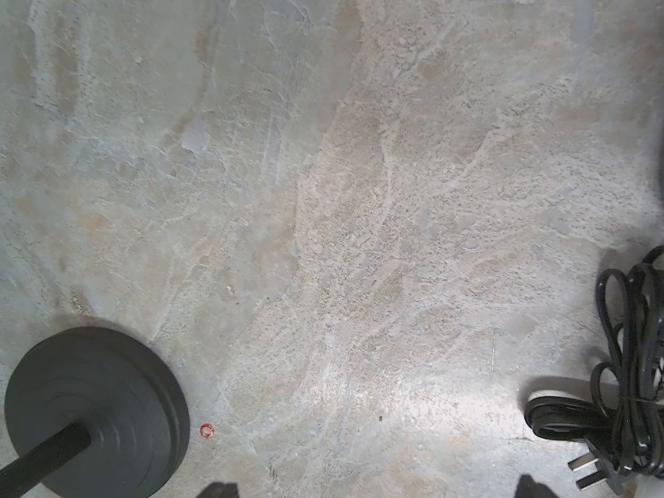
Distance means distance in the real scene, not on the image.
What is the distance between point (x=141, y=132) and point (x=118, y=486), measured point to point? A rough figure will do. 20 cm
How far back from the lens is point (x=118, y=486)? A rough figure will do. 25 cm
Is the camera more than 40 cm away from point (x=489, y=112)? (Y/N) N
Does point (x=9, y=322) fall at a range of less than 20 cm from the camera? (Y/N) N
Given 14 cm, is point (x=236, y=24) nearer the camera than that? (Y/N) N
